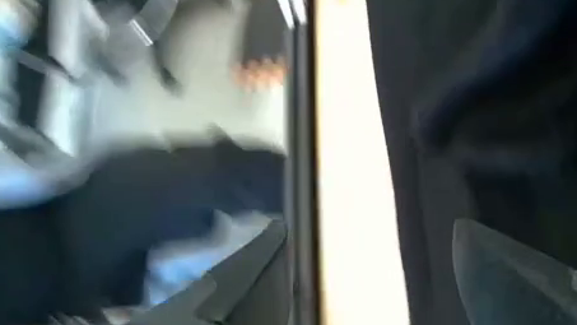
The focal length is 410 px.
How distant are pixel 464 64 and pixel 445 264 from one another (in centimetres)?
12.3

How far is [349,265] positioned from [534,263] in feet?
0.641

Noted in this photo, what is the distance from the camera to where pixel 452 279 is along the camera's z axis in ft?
0.732

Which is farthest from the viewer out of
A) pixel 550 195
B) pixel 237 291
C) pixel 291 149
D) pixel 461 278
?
pixel 291 149

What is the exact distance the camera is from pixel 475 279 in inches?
3.44

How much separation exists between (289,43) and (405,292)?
0.718ft

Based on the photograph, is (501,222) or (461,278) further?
(501,222)

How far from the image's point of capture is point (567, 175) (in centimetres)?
20.9

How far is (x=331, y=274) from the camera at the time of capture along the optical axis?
0.267 metres

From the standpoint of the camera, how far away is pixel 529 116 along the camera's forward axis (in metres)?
0.226

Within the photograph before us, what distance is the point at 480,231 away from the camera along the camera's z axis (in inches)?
3.54

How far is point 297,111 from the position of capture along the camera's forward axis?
0.322 m

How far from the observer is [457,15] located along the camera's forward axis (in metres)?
0.270

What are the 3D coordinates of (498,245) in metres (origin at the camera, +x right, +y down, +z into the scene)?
(0.044, 0.017, 0.082)

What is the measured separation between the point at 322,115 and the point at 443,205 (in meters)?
0.113

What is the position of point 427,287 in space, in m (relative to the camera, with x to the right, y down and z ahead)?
(0.080, 0.072, 0.230)

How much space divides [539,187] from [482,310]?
16.4cm

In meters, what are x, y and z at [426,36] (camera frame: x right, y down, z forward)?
(0.095, -0.087, 0.279)

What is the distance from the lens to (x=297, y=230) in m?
0.288

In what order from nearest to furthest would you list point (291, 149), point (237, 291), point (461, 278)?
point (237, 291) < point (461, 278) < point (291, 149)

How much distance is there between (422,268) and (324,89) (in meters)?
0.151

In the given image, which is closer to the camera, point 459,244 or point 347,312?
point 459,244
